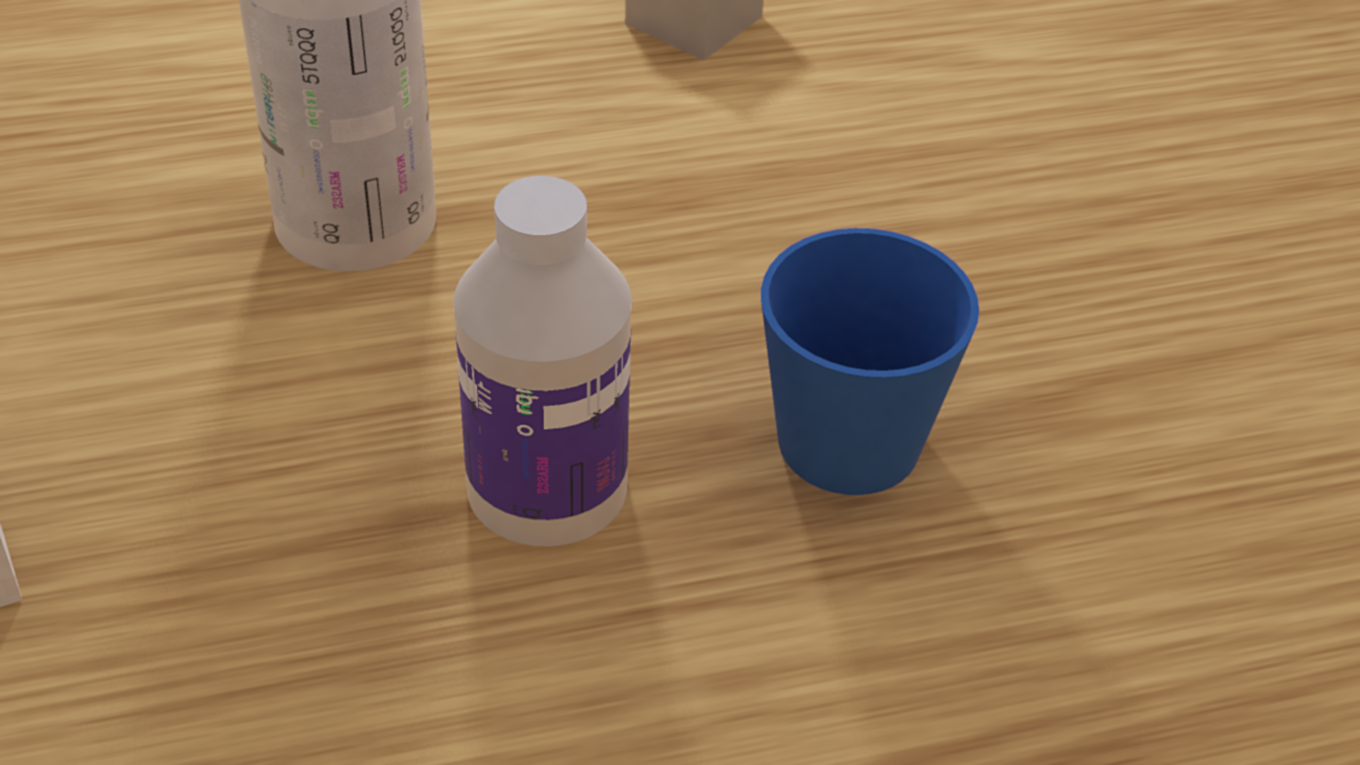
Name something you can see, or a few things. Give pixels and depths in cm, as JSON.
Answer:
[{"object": "cup", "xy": [863, 326], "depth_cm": 72.6}]

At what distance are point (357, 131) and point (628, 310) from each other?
0.167 m

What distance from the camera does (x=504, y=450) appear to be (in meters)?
0.654

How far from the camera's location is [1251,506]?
2.340ft

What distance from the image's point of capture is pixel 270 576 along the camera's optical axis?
67.3 cm

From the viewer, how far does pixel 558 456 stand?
0.653 metres

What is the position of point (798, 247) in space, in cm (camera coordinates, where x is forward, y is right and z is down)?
(69.4, 4.4, -5.0)

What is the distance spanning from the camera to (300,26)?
2.301ft

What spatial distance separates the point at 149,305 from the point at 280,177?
0.250 feet

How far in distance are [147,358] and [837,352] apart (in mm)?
276

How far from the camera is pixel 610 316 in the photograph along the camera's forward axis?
628 mm

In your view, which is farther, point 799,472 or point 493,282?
point 799,472

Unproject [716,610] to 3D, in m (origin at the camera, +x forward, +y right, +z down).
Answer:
(0.669, 0.013, 0.082)

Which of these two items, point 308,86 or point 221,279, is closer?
point 308,86

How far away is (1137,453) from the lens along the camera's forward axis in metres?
0.730

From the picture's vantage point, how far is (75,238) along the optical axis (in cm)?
79.7

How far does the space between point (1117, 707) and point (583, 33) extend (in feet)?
1.442

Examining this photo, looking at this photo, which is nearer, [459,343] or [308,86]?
[459,343]
